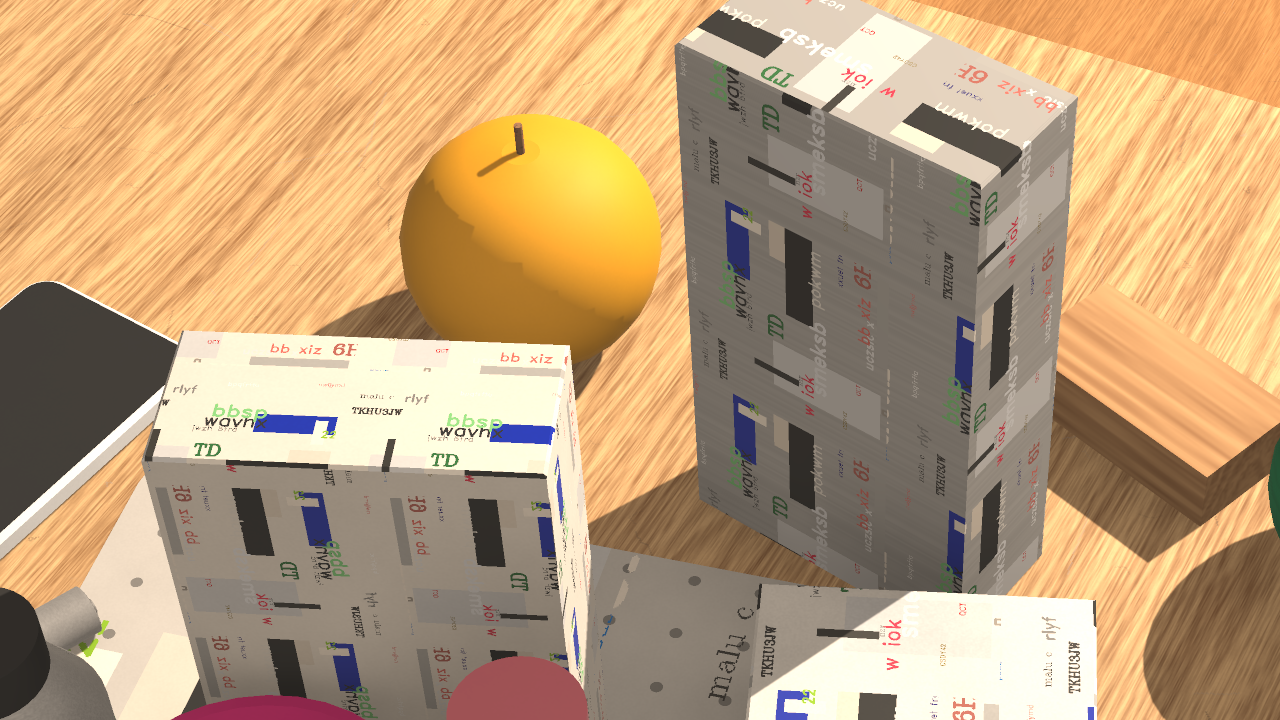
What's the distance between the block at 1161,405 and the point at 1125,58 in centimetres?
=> Roughly 137.8 cm.
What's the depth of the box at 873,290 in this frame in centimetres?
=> Maybe 67.9 cm.
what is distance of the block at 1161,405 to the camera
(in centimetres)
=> Approximately 78.0 cm.
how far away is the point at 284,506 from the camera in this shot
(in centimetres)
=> 59.9 cm from the camera.
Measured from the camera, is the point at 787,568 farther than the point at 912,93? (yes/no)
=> yes
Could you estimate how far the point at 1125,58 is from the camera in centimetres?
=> I'd say 211.7 cm.
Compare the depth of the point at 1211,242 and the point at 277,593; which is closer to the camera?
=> The point at 277,593 is in front.
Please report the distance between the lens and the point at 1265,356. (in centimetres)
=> I'd say 82.0 cm.
